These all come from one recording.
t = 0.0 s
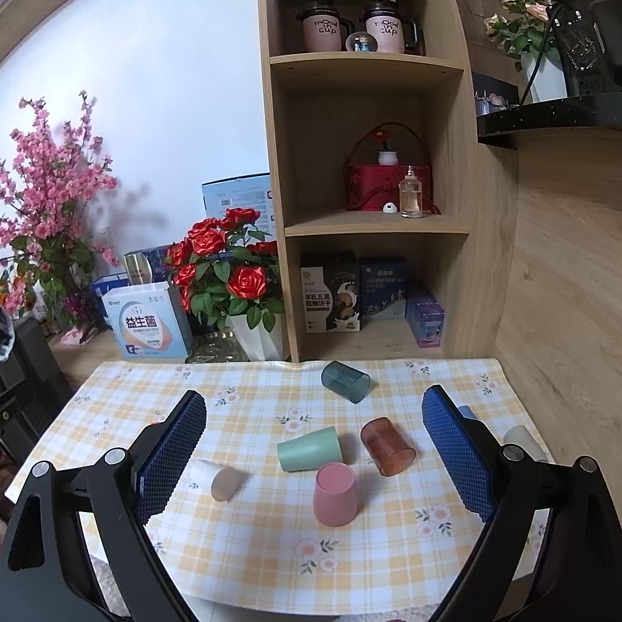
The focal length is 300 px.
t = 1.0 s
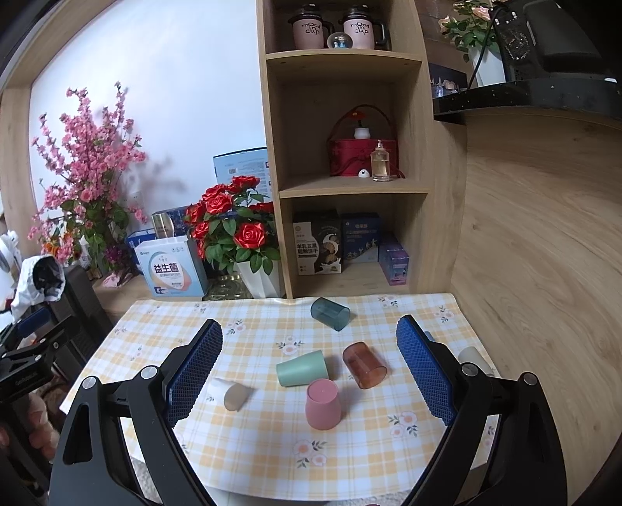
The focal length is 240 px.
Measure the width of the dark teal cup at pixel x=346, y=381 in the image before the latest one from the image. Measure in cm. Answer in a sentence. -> It's about 6.8 centimeters across.
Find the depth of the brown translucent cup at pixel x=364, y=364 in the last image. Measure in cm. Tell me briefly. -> Roughly 44.9 centimeters from the viewpoint.
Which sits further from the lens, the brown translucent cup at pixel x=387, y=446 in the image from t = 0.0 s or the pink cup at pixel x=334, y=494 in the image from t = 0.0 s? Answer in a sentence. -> The brown translucent cup is further away.
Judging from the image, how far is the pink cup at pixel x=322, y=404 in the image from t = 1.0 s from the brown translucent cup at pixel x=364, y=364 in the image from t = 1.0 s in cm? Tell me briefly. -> Roughly 14.4 centimeters in a straight line.
